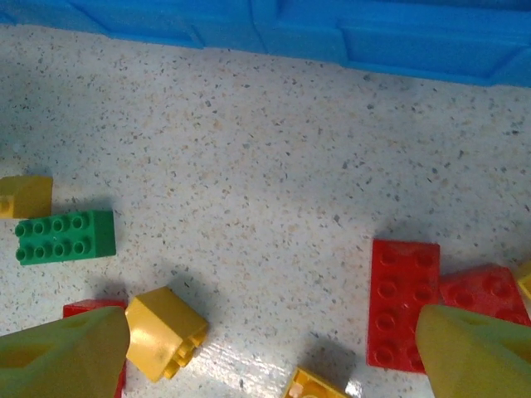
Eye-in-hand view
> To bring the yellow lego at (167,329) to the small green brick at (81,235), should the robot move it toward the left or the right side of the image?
Left
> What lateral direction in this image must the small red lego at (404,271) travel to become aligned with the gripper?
Left
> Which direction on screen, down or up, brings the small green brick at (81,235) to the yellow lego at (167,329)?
Down
